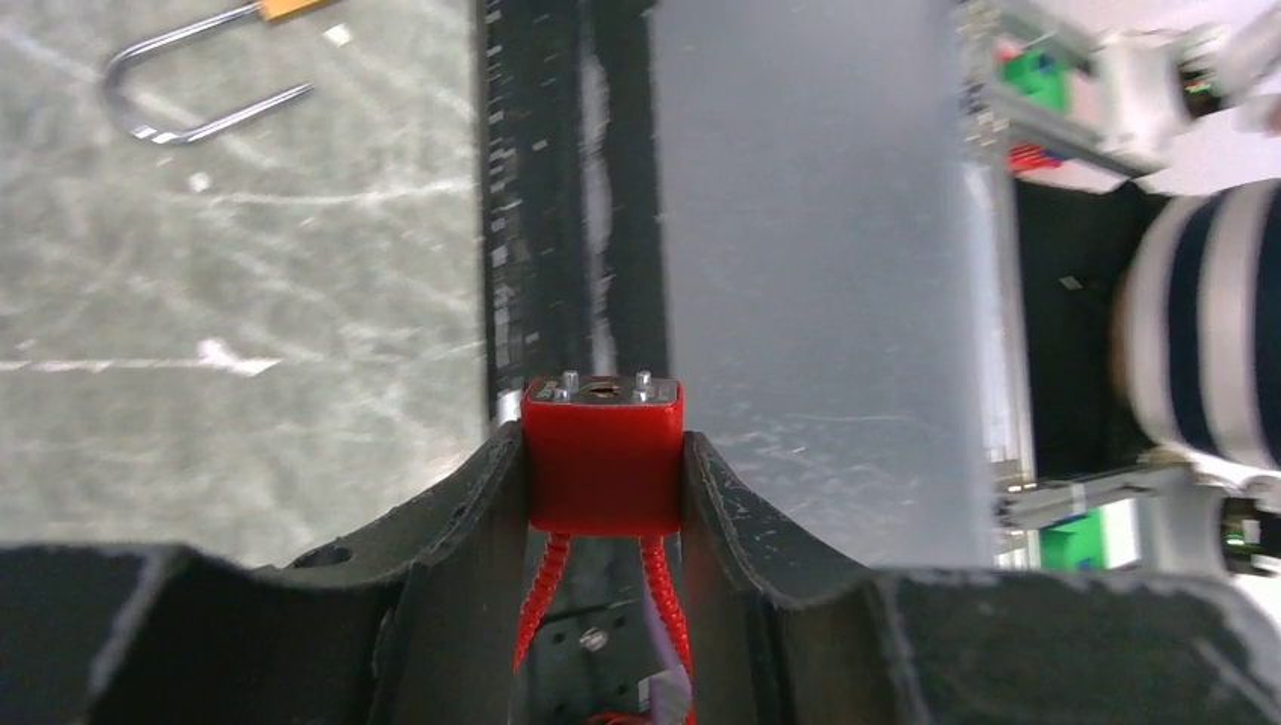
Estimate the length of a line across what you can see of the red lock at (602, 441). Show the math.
Actual size ~ 3.3 cm
Opposite edges: (602, 376), (602, 535)
Size in pixels = 535 - 376 = 159 px
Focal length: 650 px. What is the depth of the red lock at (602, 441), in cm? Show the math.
Distance from the camera = focal length * actual size / size in pixels = 650 * 3.3 / 159 = 13.5 cm
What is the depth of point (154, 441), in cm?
28.5
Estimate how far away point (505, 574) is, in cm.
10.8
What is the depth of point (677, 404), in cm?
13.2
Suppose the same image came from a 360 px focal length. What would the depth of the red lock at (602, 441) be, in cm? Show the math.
Distance from the camera = focal length * actual size / size in pixels = 360 * 3.3 / 159 = 7.5 cm
